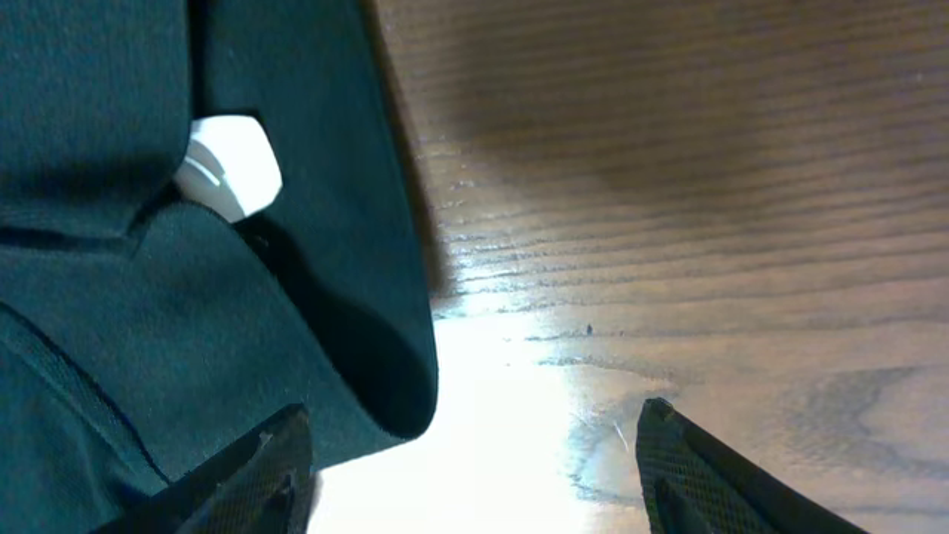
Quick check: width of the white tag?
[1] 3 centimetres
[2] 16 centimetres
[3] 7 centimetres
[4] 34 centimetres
1

